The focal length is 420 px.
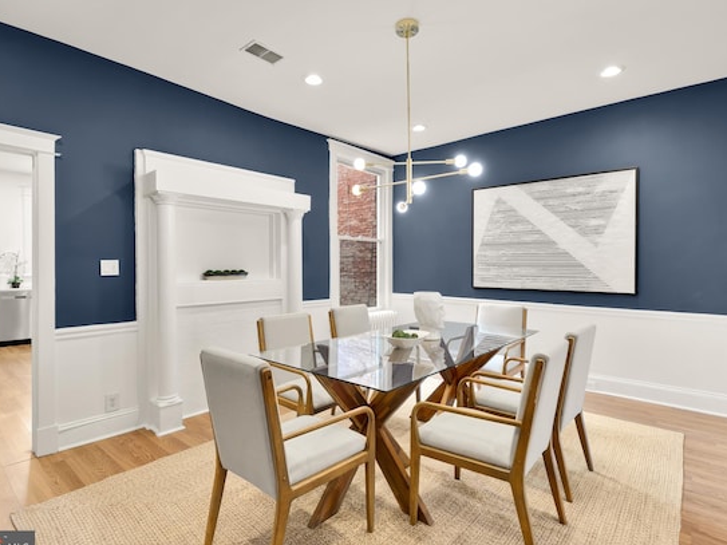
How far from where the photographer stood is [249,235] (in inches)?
160

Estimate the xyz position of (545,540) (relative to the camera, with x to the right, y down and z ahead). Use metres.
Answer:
(0.83, 1.21, 1.86)

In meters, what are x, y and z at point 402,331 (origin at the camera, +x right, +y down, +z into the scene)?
(0.26, 0.39, 2.74)

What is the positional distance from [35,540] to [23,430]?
1620mm

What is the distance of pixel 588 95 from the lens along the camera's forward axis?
3.67 meters

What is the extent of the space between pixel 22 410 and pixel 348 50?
3.95m

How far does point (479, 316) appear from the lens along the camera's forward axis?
12.3ft

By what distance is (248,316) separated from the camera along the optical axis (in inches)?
155

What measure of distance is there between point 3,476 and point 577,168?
506 cm

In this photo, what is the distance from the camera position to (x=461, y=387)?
2468 mm

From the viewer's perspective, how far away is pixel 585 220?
400cm

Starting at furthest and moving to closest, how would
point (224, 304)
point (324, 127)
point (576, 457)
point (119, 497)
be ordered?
point (324, 127), point (224, 304), point (576, 457), point (119, 497)

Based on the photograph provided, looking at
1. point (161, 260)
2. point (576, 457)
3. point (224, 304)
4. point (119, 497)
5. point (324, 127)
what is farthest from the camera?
point (324, 127)

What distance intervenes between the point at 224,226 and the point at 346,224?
1.71 m

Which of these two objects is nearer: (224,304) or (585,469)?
(585,469)

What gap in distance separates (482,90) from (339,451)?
10.3 ft

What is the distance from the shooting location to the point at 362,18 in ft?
8.30

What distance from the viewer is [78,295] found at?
2.97 m

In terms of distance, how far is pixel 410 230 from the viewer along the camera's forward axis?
5.47 m

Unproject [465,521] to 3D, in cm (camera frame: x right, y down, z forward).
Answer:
(50, 122, 201)

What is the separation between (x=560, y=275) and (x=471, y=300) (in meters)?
1.03

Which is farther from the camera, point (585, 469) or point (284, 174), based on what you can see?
point (284, 174)

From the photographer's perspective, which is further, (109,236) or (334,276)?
(334,276)
